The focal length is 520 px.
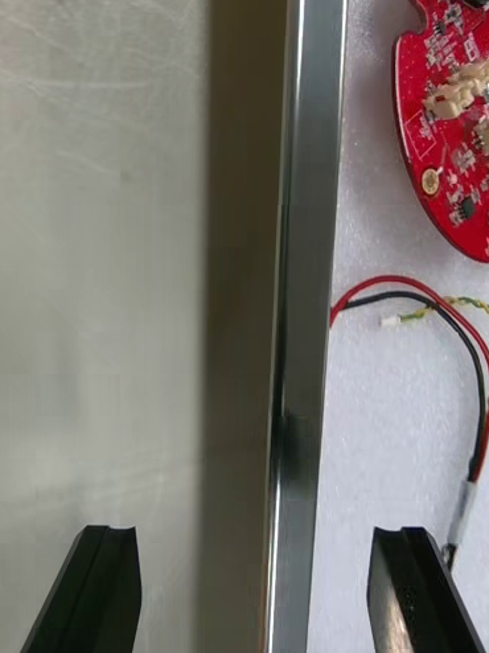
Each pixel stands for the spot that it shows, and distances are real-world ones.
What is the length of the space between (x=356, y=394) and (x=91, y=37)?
0.384 ft

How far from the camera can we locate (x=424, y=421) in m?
0.176

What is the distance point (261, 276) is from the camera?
0.439ft

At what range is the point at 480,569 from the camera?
0.702ft

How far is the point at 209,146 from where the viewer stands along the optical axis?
4.67 inches

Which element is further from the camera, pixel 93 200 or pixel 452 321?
pixel 452 321

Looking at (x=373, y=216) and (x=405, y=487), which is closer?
(x=373, y=216)

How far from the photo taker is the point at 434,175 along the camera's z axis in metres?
0.144

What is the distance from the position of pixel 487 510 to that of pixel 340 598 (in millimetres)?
70

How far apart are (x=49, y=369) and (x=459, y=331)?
12.7cm

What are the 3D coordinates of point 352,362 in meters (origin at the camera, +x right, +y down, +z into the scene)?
(0.032, 0.011, 0.155)

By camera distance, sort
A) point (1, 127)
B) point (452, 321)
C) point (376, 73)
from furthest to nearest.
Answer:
point (452, 321), point (376, 73), point (1, 127)

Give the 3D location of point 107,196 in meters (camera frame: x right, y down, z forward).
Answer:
(-0.030, -0.028, 0.112)

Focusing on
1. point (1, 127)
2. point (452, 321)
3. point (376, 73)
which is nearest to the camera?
point (1, 127)

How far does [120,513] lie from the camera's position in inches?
5.33

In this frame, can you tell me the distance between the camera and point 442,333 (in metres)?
0.168

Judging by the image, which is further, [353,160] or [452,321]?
[452,321]

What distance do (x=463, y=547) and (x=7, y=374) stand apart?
0.180m

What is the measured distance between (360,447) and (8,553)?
0.101 m

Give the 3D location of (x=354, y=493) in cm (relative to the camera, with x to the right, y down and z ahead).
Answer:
(3.5, 5.3, 17.0)

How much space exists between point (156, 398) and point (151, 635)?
0.234 feet

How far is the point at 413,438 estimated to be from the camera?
0.175 m

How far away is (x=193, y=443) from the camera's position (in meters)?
0.139
